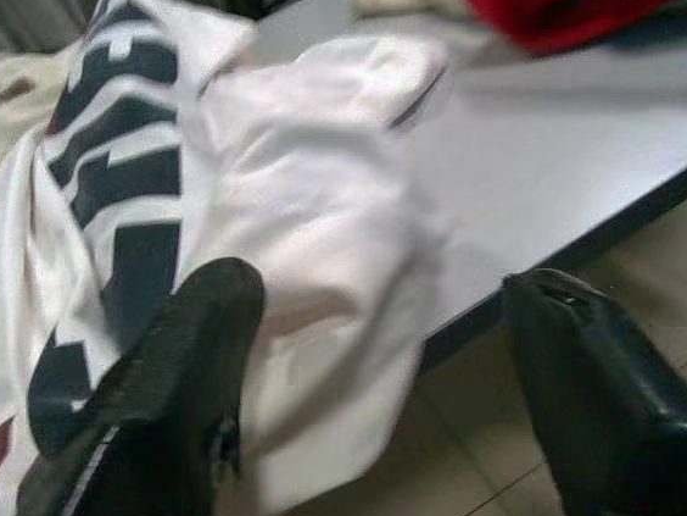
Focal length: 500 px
Query: Tell me if point (190,343) is nearer to the camera than 16 centimeters. Yes or no?
Result: yes
Query: Tell me if point (10,225) is nearer to the camera than 30 centimeters. Yes or no?
Result: yes
Query: Tell me if point (390,184) is nearer to the camera than 21 centimeters. Yes or no?
Result: yes
Query: Tell me if point (79,323) is nearer to the camera than 7 centimeters. Yes or no?
Result: no
Query: Tell me if point (356,98) is nearer to the camera than 21 centimeters. Yes or no?
Result: no
Query: Tell me if point (236,271) is nearer to the camera than 4 centimeters. Yes or no?
Result: no
